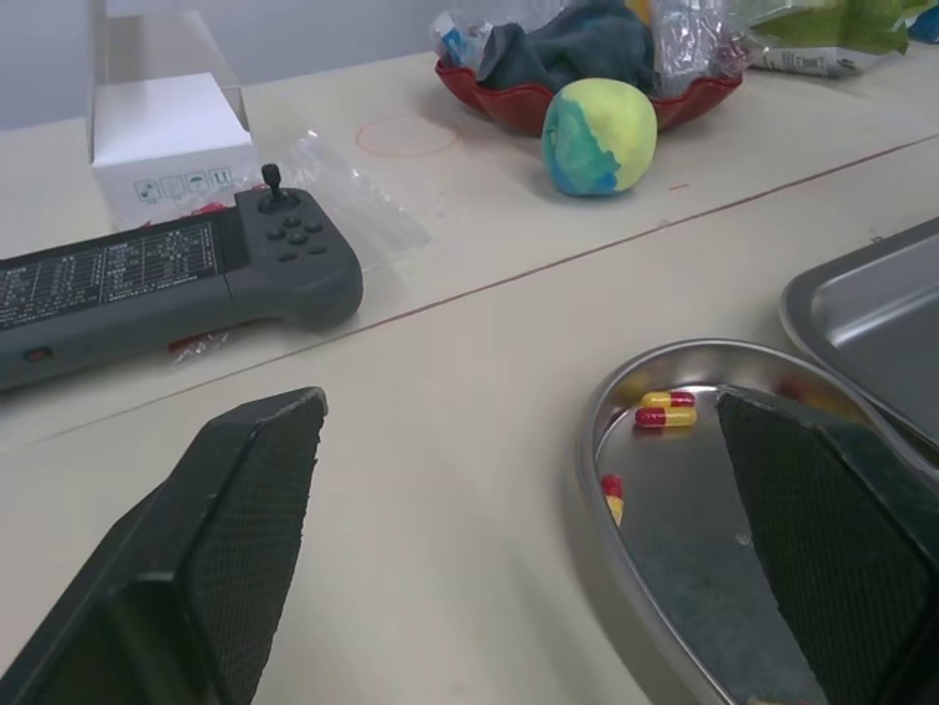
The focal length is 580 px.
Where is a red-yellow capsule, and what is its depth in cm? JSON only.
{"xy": [660, 417], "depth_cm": 22.3}
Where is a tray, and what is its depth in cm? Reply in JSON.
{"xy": [861, 312], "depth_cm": 26.7}
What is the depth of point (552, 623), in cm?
16.6
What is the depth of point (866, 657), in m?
0.064
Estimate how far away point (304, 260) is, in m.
0.249
